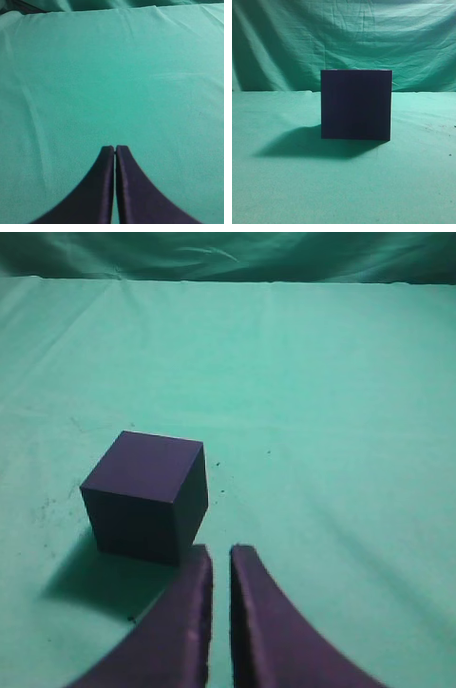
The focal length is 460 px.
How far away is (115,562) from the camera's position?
10.86 inches

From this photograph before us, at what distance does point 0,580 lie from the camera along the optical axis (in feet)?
0.88

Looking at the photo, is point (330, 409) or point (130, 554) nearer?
point (130, 554)

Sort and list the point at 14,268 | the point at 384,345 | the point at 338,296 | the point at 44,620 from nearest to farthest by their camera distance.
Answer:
the point at 44,620 → the point at 384,345 → the point at 338,296 → the point at 14,268

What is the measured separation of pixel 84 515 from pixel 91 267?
46.7 cm

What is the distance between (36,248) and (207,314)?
284mm

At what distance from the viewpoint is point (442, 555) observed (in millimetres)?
272

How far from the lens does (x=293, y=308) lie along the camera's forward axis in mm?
549

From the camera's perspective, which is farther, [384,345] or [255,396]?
[384,345]

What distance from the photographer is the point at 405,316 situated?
20.39 inches

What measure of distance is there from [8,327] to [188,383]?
26.6cm

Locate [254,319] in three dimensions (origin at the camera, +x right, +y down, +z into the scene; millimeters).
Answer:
(30, -161, 531)

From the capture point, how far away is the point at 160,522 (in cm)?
24.9

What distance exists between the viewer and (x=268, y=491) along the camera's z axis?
31.6 centimetres

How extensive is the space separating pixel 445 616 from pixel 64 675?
0.623ft

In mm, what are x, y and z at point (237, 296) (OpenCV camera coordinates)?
(11, -209, 588)

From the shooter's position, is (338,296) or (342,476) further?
(338,296)

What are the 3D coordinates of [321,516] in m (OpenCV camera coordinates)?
(0.059, 0.036, 0.298)

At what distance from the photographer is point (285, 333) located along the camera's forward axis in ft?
1.65

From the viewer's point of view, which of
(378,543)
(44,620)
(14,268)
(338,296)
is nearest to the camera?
(44,620)

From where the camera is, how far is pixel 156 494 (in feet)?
0.79

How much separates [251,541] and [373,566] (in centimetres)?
7.0

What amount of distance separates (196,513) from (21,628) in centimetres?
11.1
